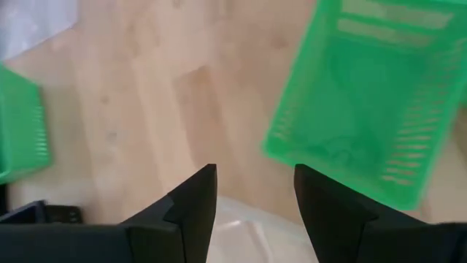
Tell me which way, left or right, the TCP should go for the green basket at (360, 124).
right
